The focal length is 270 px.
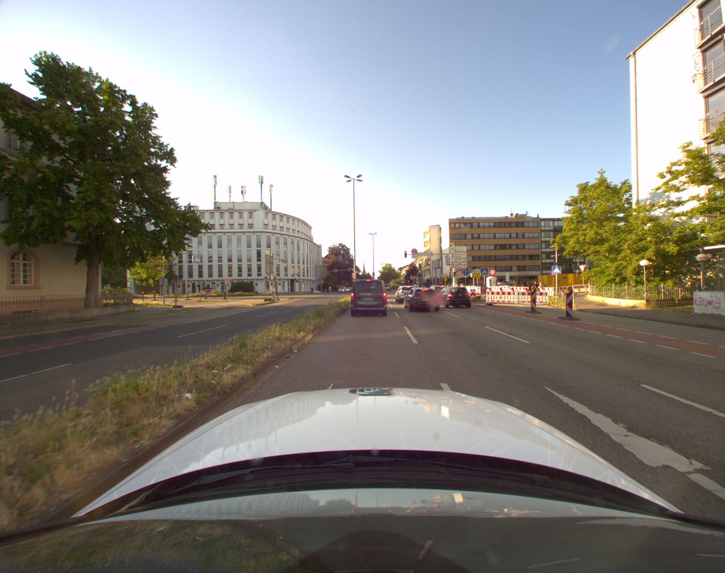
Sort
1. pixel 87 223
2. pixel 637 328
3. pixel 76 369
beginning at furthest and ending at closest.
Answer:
pixel 87 223 → pixel 637 328 → pixel 76 369

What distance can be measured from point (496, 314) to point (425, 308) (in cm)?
368

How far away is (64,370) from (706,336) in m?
16.0

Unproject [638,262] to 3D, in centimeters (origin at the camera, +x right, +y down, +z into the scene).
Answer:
(1639, -136, 1639)

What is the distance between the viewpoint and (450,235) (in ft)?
228

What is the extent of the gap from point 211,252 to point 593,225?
7317cm

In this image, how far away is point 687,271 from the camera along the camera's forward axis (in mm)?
17458

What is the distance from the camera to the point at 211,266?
2669 inches

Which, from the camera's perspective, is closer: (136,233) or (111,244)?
(111,244)

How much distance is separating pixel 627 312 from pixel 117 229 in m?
28.7

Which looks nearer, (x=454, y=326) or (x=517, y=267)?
(x=454, y=326)

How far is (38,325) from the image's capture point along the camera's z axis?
13.3m

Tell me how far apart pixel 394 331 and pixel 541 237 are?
76.1 m

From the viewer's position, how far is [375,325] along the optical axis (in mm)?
10720

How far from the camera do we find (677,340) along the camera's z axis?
731 cm

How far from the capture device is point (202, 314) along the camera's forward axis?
19436 millimetres

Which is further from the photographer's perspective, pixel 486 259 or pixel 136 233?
pixel 486 259

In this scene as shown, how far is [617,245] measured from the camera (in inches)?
703

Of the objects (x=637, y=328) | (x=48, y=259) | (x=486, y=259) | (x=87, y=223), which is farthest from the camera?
(x=486, y=259)

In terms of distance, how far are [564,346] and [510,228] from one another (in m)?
72.2

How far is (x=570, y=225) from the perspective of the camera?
23.0m

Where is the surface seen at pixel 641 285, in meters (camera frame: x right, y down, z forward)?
(17.27, 0.03, 17.10)

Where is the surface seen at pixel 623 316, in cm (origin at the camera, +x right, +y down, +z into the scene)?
(1241, 152, 1315)
